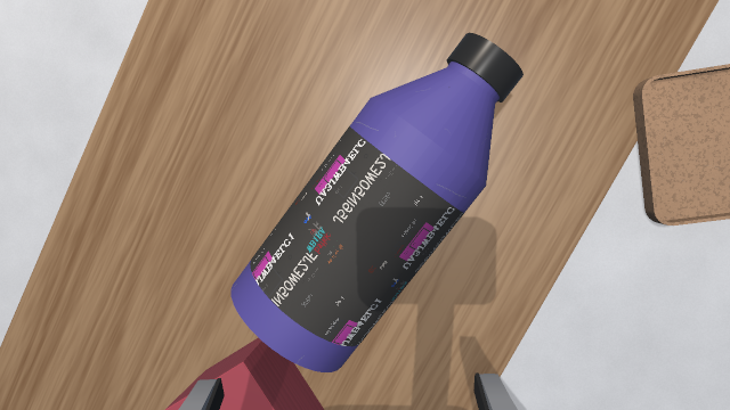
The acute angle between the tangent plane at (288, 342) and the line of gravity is 81 degrees.
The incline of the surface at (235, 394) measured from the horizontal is 0 degrees.
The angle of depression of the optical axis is 82 degrees.
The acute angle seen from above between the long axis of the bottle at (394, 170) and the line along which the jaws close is 51 degrees.
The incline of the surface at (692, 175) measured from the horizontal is 0 degrees.
